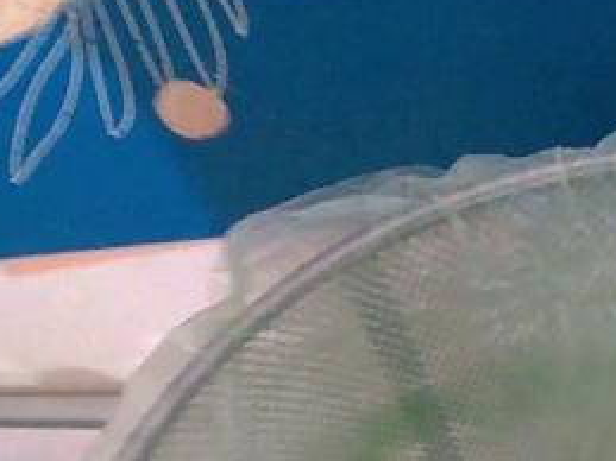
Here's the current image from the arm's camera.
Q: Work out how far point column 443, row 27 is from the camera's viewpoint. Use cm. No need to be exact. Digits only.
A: 39
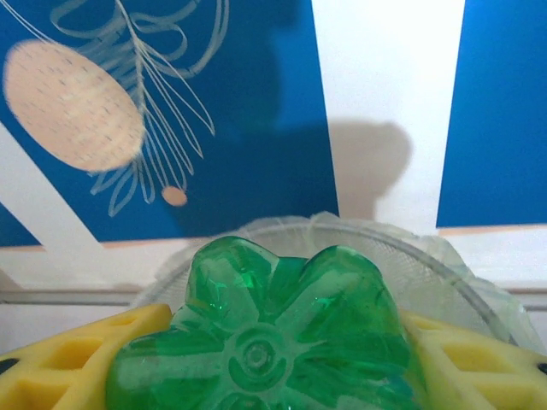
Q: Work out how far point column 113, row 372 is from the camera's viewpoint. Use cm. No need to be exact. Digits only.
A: 6
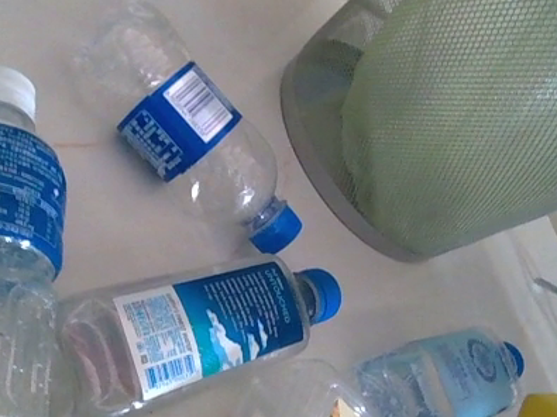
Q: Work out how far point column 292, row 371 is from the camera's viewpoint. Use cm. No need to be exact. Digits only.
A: 26
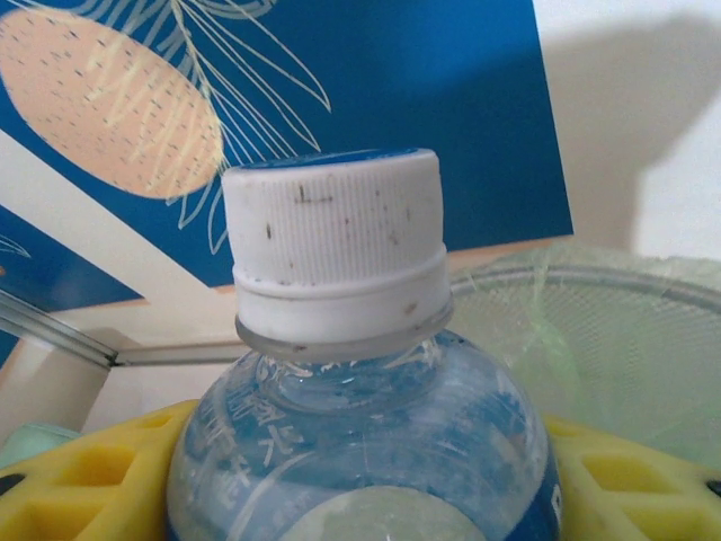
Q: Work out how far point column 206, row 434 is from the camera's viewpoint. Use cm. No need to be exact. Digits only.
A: 7
